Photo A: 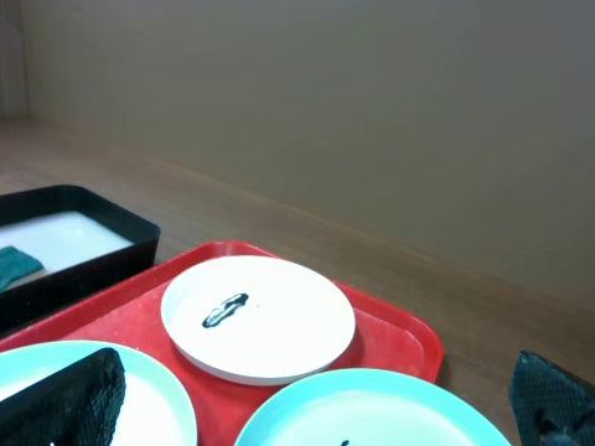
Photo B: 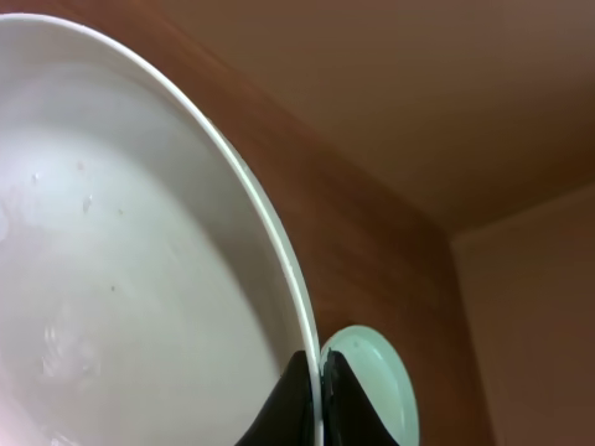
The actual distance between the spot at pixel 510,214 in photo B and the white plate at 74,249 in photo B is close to 81.6 cm.
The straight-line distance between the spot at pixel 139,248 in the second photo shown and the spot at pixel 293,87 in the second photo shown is 48.5 cm.
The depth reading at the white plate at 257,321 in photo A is 39.9 cm.
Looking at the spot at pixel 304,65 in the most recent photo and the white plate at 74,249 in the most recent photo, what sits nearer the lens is the white plate at 74,249 in the most recent photo.
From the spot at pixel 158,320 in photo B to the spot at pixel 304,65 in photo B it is 48.0 cm.
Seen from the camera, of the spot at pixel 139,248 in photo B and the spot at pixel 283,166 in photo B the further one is the spot at pixel 283,166 in photo B.
